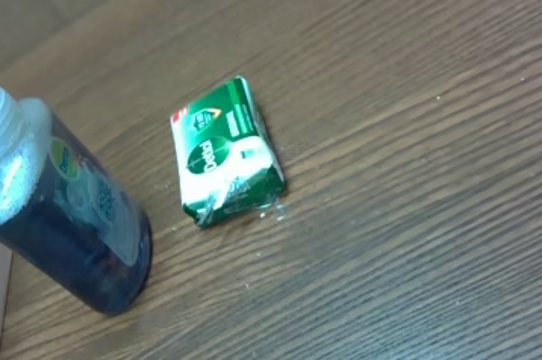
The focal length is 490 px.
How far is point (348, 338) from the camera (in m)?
0.22
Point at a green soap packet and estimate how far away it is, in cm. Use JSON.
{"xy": [230, 176], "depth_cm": 26.5}
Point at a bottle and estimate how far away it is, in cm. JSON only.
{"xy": [43, 200], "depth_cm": 22.1}
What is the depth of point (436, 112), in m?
0.26
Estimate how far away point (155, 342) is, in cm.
26.0
